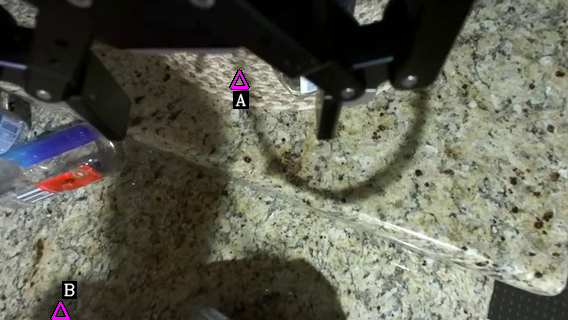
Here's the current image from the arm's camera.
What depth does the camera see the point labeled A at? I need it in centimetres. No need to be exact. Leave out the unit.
34

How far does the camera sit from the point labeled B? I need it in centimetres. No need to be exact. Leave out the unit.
41

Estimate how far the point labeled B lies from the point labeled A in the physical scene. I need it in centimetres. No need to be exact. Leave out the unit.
34

